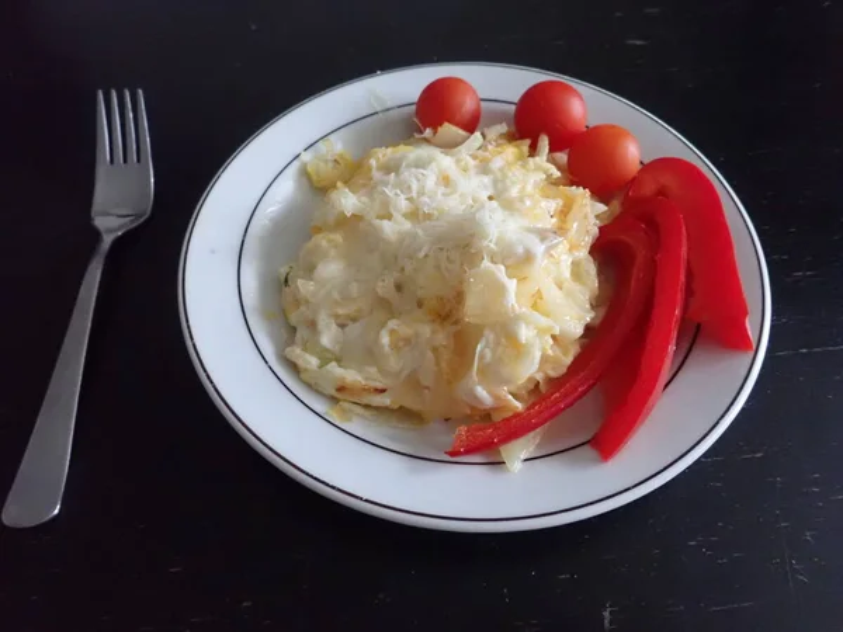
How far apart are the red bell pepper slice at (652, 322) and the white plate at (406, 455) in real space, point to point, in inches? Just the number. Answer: 4.4
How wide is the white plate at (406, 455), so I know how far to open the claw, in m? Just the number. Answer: 0.216
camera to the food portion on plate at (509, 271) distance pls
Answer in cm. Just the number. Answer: 45.7
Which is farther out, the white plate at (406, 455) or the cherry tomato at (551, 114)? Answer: cherry tomato
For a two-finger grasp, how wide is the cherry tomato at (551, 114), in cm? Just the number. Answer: 3.2
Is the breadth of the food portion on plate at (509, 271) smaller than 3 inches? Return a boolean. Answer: False
